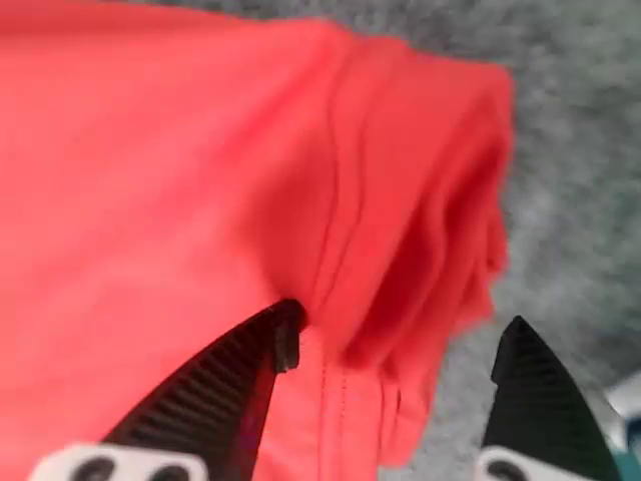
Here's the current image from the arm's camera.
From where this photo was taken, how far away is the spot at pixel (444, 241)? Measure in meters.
0.114
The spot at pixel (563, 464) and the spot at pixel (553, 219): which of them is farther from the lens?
spot at pixel (553, 219)
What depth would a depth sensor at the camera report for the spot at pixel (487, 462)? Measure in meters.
0.075
